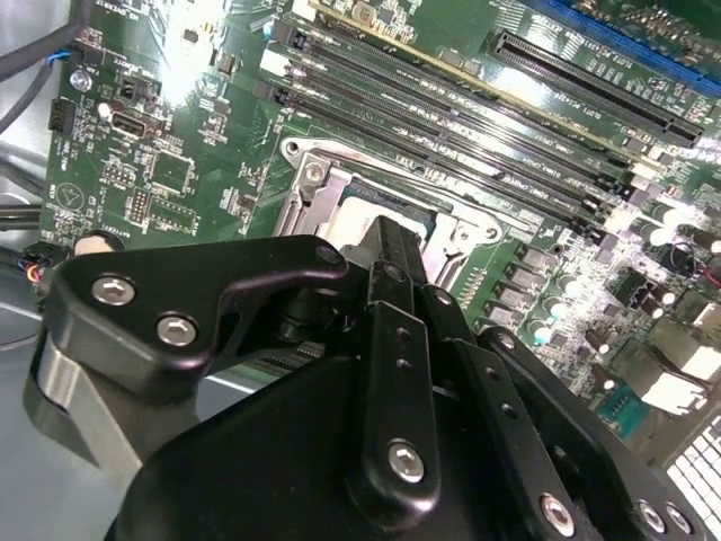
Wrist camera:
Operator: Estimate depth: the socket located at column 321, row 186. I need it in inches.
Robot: ~7.4 in.
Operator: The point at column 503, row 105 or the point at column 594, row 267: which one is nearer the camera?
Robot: The point at column 503, row 105.
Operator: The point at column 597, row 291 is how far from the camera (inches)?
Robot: ~8.3 in.
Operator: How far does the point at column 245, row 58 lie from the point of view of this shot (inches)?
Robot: ~6.9 in.
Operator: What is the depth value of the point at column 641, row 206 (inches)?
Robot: ~7.0 in.
